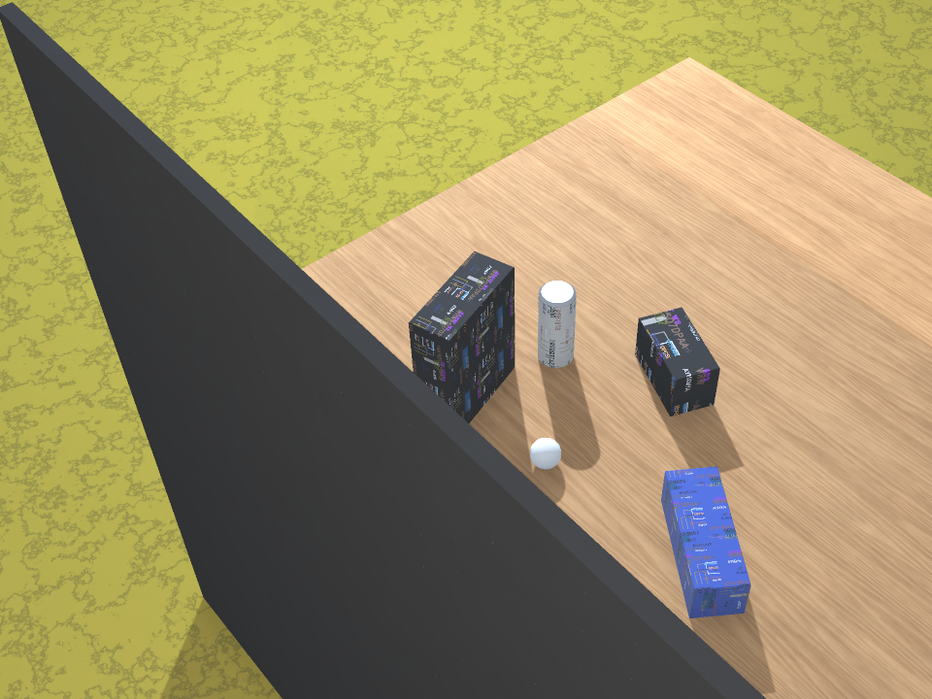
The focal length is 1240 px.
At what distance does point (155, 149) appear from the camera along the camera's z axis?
4.047 feet

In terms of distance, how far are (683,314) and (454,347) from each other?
0.37m

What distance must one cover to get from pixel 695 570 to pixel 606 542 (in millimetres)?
146

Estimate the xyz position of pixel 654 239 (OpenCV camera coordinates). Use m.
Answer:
(0.305, -0.178, 2.005)

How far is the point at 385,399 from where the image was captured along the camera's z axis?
1.04m

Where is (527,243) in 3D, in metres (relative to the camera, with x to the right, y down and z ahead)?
(0.100, -0.172, 2.009)

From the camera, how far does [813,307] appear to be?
188.8 cm

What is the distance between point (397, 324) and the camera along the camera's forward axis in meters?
1.89

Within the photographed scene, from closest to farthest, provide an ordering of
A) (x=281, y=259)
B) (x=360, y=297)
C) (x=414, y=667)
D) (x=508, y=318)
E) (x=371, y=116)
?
(x=281, y=259)
(x=414, y=667)
(x=508, y=318)
(x=360, y=297)
(x=371, y=116)

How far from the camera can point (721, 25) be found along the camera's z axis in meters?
3.60

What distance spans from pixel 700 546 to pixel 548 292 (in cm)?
42.2

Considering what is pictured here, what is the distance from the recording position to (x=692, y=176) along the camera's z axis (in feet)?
6.92

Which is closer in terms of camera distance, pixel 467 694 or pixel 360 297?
pixel 467 694

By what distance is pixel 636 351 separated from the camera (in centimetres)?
182.4

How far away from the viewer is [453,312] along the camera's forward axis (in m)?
1.62

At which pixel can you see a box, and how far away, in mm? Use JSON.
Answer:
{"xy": [677, 361], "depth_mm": 1717}

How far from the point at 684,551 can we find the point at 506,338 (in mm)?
409

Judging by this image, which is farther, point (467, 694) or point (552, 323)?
point (552, 323)
